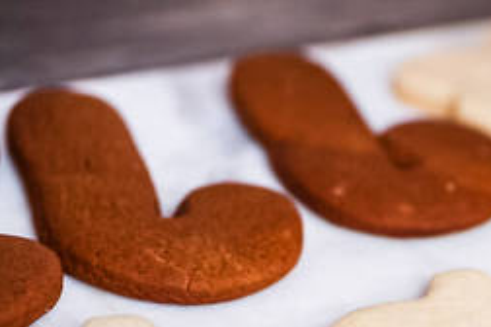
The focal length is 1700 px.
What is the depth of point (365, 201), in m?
0.437
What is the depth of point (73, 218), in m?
0.419
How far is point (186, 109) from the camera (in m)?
0.478
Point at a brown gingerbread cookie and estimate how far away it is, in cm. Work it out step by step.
Location: (129, 215)
Edges: (8, 137), (281, 277)
Size in pixels = sqrt((281 - 8)^2 + (277 - 137)^2) = 307 px
Physical size: about 7.6 cm
Distance from the camera = focal length * physical size / size in pixels = 1700 * 7.6 / 307 = 42.1 cm
